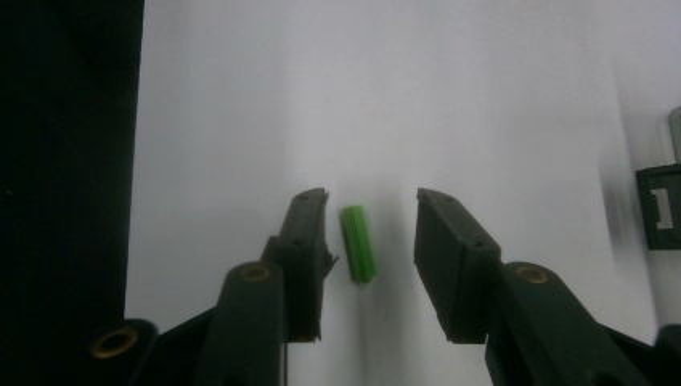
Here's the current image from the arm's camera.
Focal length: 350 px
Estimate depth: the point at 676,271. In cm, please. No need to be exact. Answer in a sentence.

I'd estimate 12 centimetres.

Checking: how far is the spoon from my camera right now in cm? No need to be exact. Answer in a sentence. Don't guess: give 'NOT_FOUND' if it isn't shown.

NOT_FOUND

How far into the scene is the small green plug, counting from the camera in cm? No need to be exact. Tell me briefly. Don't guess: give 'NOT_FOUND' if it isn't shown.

Close to 12 centimetres.

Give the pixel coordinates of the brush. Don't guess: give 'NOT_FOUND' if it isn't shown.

NOT_FOUND

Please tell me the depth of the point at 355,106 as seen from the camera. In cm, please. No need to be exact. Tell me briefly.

Roughly 13 centimetres.

